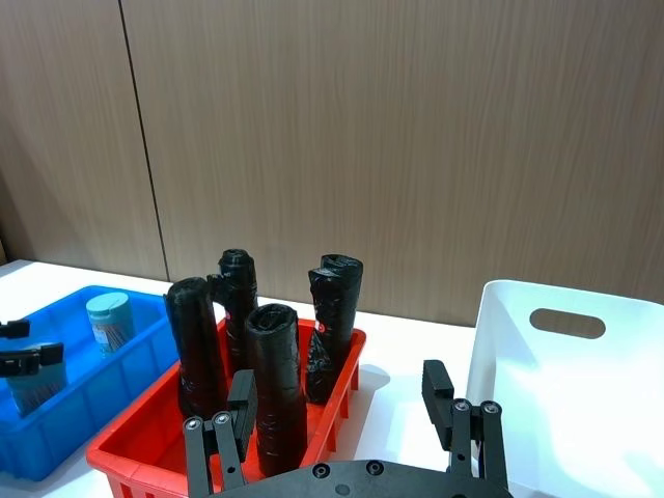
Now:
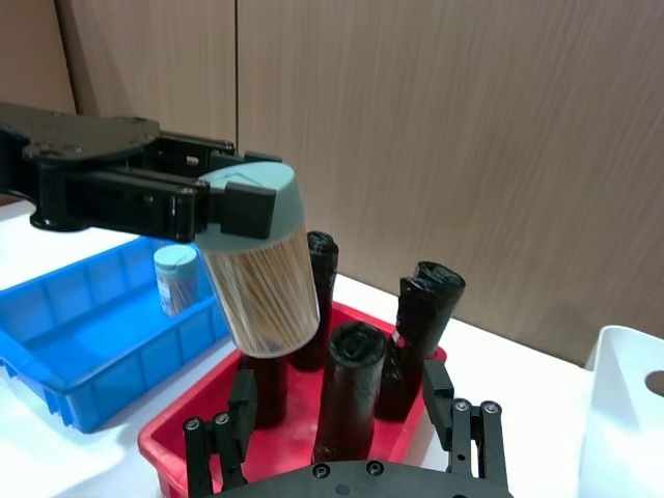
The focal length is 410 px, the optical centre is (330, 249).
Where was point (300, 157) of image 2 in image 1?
[215, 197]
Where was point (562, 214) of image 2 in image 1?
[440, 201]
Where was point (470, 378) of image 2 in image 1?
[398, 356]
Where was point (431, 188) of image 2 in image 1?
[332, 201]
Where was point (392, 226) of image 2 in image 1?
[308, 242]
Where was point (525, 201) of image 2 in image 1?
[409, 197]
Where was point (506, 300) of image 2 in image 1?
[417, 285]
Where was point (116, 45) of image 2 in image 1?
[23, 126]
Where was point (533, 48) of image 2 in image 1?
[383, 74]
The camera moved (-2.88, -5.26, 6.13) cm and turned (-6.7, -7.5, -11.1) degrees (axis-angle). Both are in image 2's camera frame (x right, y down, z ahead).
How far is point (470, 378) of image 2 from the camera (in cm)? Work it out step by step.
Match in image 1: (398, 356)
Lens distortion: small
With the camera's turn undone = (398, 356) rotated by (6.7, 7.5, 11.1) degrees = (434, 325)
Shift in y = 325 - 378 = -53 px
Pixels from centre = 325 - 249 = 76 px
Depth = (focal length × move down - pixels from centre × move ahead) / shift = (410 × (-5.26) - 76 × 6.13) / (-53) = (-2156.6 - 465.88) / (-53) = -2622.48 / (-53) = 49.5 cm
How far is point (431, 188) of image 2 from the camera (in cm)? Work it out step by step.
Match in image 1: (332, 201)
Lens distortion: small
With the camera's turn undone = (332, 201) rotated by (6.7, 7.5, 11.1) degrees = (401, 158)
Shift in x = 401 - 431 = -30 px
Pixels from centre = 401 - 330 = 71 px
Depth = (focal length × move right - pixels from centre × move ahead) / shift = (410 × (-2.88) - 71 × 6.13) / (-30) = (-1180.8 - 435.23) / (-30) = -1616.03 / (-30) = 53.9 cm
